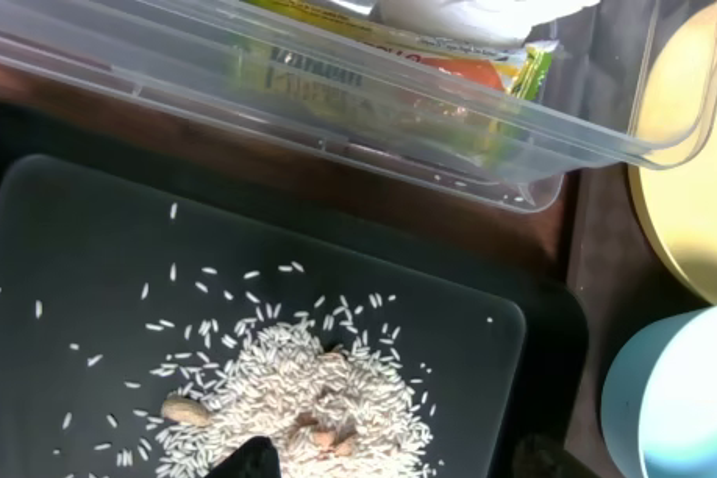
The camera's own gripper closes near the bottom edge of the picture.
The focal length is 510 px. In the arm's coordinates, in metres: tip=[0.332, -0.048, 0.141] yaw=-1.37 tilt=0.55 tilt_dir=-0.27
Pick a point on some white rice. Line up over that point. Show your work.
White rice: at (299, 410)
Where the gripper would land: (307, 363)
Offset right in the picture ≈ -0.003 m
Offset up in the picture ≈ -0.022 m
Picture right, in the arm's axes = (cos(yaw), sin(yaw)) = (cos(-1.37), sin(-1.37)) = (0.199, -0.980)
Picture up, in the arm's axes = (-sin(yaw), cos(yaw)) = (0.980, 0.199)
Move = offset right × picture right + offset up × picture up = -0.003 × (0.199, -0.980) + (-0.022) × (0.980, 0.199) = (-0.022, -0.001) m
New position = tip + move = (0.332, -0.048) + (-0.022, -0.001) = (0.310, -0.049) m
Length of the move = √((-0.022)² + (-0.001)²) = 0.022 m
Already lined up (within 0.02 m)? 0.022 ≥ 0.02, so no
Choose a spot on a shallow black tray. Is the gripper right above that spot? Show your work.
Shallow black tray: at (14, 203)
Where the gripper would land: (307, 363)
Offset right in the picture ≈ -0.121 m
Offset up in the picture ≈ 0.068 m
Picture right, in the arm's axes = (cos(yaw), sin(yaw)) = (cos(-1.37), sin(-1.37)) = (0.199, -0.980)
Picture up, in the arm's axes = (-sin(yaw), cos(yaw)) = (0.980, 0.199)
Move = offset right × picture right + offset up × picture up = -0.121 × (0.199, -0.980) + 0.068 × (0.980, 0.199) = (0.043, 0.132) m
New position = tip + move = (0.332, -0.048) + (0.043, 0.132) = (0.375, 0.084) m
Length of the move = √(0.043² + 0.132²) = 0.139 m
Lined up (within 0.02 m)? 0.139 ≥ 0.02, so no
